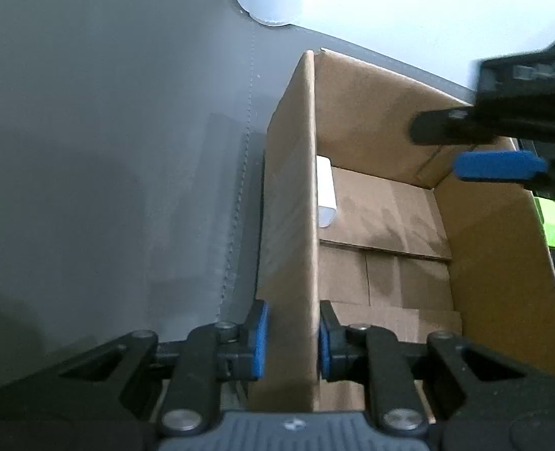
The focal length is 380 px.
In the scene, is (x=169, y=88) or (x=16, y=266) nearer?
(x=16, y=266)

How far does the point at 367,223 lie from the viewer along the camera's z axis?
0.217 m

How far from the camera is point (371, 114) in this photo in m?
0.195

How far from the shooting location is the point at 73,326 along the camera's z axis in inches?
5.79

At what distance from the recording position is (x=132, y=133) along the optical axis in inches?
7.41

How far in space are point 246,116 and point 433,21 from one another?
0.215m

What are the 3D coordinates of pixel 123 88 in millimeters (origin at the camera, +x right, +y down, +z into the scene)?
(-89, -77, 194)

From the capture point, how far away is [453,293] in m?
0.219

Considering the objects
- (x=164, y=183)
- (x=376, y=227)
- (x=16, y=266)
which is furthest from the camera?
(x=376, y=227)

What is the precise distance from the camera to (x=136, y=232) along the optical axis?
173 millimetres

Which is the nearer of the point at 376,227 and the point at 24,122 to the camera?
the point at 24,122

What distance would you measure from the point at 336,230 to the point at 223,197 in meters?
0.064

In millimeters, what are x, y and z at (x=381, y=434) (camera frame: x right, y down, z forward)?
(18, 37, 59)

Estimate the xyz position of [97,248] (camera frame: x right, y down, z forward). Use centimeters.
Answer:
(-8.4, 1.0, 16.3)

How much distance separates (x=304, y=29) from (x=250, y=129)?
0.123 metres

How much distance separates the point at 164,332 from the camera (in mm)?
164

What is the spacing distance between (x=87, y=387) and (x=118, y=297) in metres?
0.095

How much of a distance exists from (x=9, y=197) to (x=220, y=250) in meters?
0.114

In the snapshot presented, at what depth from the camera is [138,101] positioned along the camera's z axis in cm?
19.5

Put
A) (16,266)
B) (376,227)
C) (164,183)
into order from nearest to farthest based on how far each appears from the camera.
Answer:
(16,266), (164,183), (376,227)

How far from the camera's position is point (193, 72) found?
217 millimetres

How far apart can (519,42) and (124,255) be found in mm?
395

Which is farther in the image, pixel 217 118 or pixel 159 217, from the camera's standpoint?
pixel 217 118
